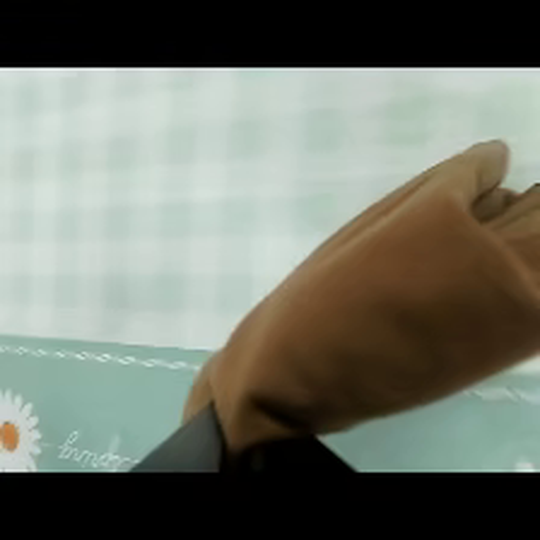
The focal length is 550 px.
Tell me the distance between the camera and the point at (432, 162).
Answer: That's 47.8 centimetres.
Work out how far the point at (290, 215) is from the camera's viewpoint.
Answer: Roughly 53.5 centimetres.
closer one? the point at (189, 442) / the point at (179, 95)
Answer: The point at (189, 442) is nearer.
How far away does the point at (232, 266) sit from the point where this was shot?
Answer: Estimated at 56.6 centimetres.
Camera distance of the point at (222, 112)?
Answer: 57.4 centimetres or so.
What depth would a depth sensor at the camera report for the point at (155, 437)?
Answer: It's 62.2 centimetres away.
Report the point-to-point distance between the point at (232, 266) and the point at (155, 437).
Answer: Around 21.6 centimetres, point to point.
